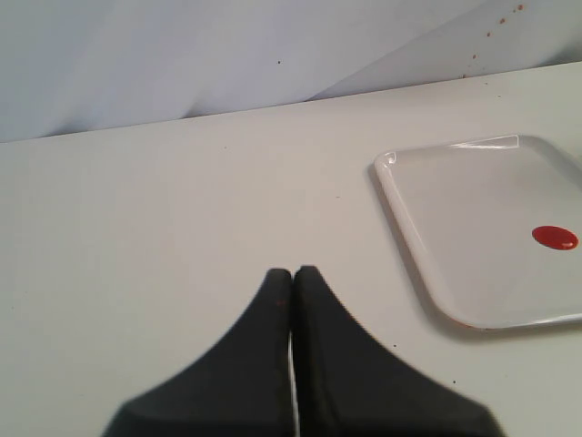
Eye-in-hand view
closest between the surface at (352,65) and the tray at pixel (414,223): The tray at pixel (414,223).
